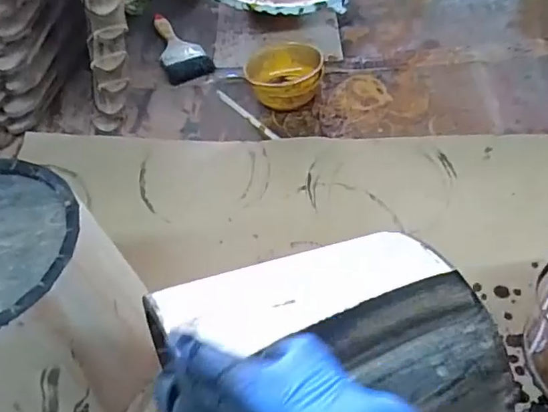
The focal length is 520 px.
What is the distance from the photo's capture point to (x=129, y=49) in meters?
0.888

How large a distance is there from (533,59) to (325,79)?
1.056 feet

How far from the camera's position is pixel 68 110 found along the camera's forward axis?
31.28 inches

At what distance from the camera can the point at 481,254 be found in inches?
24.59

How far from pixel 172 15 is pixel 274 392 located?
2.837 ft

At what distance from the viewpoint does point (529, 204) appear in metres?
0.656

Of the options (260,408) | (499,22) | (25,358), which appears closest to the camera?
(260,408)

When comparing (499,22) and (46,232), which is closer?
(46,232)

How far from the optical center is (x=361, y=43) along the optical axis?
2.895ft

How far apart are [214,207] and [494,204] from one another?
35.8 centimetres

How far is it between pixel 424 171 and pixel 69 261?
468 mm

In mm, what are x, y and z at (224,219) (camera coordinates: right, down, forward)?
(-64, 17, 674)

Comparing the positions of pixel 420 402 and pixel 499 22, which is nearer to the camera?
pixel 420 402

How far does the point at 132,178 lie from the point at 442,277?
1.555ft

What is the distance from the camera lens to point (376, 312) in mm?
335

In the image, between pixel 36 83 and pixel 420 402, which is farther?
pixel 36 83

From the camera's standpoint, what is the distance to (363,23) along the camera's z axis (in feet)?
3.012

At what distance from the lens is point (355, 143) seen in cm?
72.1

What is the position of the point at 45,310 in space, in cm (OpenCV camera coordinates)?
(-17.3, 7.9, 39.6)

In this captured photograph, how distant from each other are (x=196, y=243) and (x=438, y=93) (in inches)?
16.82

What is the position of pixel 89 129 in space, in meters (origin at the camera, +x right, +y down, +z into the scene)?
(-0.274, -0.113, 0.775)

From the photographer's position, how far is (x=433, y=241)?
0.638 meters

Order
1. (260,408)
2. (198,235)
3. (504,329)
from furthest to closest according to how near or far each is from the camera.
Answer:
(198,235) → (504,329) → (260,408)
